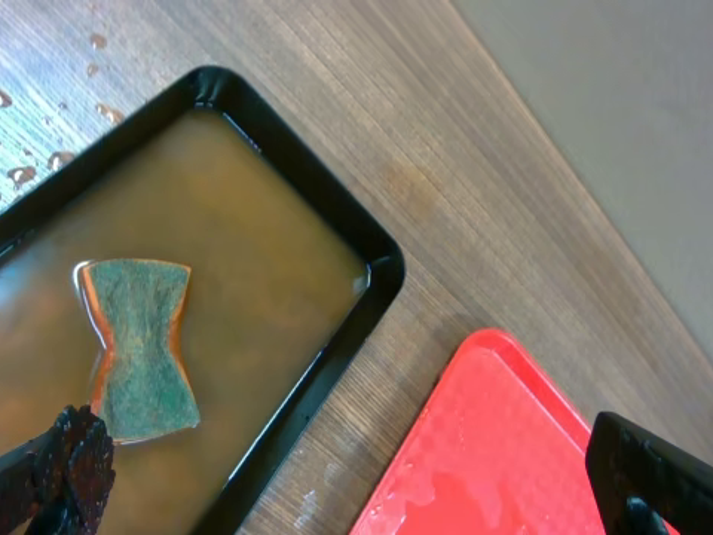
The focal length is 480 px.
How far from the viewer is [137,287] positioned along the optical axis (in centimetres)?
24.8

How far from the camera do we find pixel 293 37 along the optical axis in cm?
36.7

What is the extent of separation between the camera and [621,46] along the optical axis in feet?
1.366

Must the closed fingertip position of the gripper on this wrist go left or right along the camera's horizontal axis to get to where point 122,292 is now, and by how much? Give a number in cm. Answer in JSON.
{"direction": "left", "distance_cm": 11.8}

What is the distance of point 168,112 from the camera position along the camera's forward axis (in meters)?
0.287

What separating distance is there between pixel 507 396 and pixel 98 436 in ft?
1.206

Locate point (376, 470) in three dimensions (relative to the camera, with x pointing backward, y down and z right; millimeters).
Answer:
(-332, 140, 14)

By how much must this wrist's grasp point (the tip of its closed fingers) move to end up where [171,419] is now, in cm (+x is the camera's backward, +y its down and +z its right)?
(-14.9, 4.4, -9.2)

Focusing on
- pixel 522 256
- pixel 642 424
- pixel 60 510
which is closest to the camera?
pixel 60 510

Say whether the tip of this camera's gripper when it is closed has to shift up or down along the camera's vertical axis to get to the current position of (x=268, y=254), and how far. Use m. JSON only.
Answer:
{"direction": "up", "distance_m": 0.042}

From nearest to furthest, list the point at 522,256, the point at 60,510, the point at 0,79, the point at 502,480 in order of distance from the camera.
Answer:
the point at 60,510
the point at 0,79
the point at 502,480
the point at 522,256

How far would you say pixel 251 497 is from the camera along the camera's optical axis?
0.267m

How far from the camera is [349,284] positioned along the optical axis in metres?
0.342

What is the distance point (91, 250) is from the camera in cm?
26.2

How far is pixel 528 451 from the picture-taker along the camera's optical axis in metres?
0.406

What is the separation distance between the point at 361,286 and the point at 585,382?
268 mm

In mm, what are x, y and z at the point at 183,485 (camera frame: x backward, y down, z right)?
(-263, 120, -96)

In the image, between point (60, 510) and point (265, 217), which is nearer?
point (60, 510)

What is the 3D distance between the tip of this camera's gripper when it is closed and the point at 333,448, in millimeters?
240

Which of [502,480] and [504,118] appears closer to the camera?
[502,480]

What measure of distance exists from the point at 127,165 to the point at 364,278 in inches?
6.69

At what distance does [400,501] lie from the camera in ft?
1.096

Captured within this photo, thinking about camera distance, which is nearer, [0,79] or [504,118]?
[0,79]

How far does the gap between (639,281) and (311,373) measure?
1.398ft

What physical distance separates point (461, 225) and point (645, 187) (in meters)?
0.222

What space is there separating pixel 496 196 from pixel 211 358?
0.982 feet

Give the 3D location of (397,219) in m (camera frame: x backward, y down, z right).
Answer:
(-0.386, -0.038, 0.032)
